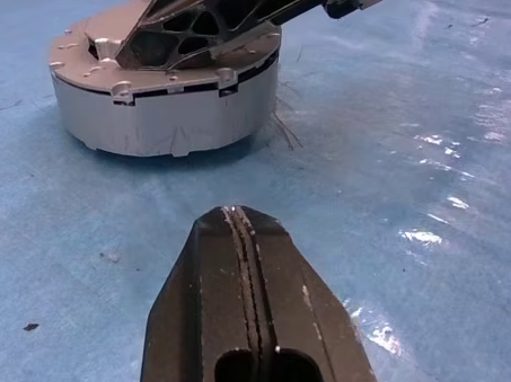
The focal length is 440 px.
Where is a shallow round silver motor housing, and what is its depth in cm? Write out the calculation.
Position in the image: (123, 112)
Edges: (51, 70), (276, 88)
Size in the image = √((276 − 51)² + (88 − 70)²) = 226 px
Real size ≈ 8.4 cm
Distance from the camera = focal length × real size / size in the image = 440 × 8.4 / 226 = 16.4 cm
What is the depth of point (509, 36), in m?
0.30
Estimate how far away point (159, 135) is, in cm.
15.9
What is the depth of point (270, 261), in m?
0.07
